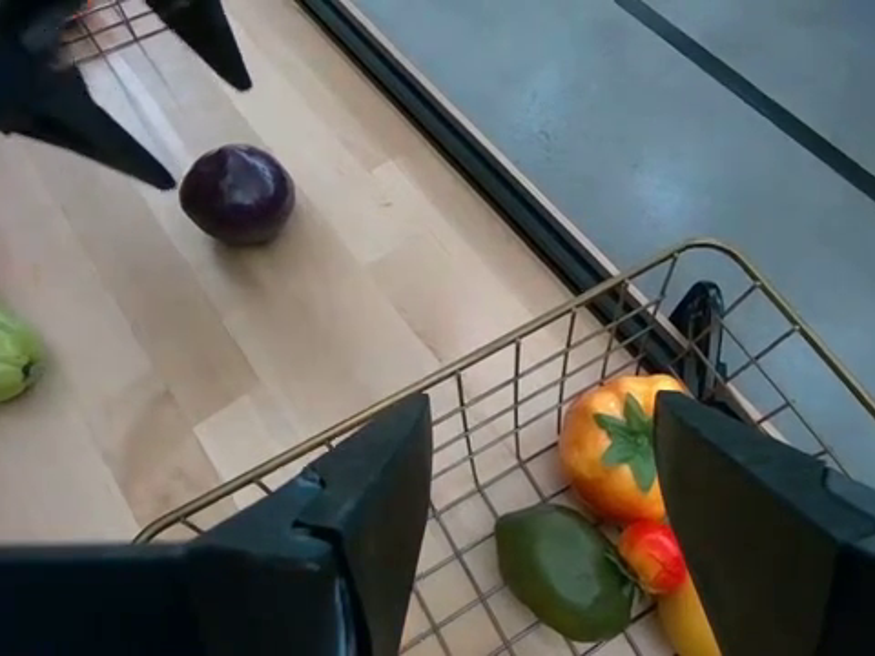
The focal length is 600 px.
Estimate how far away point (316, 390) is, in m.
0.36
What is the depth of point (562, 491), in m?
0.34
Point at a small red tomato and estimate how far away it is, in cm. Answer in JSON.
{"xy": [649, 547], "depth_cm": 27.7}
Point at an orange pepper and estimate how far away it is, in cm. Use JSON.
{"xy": [604, 443], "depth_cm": 29.9}
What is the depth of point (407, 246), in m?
0.41
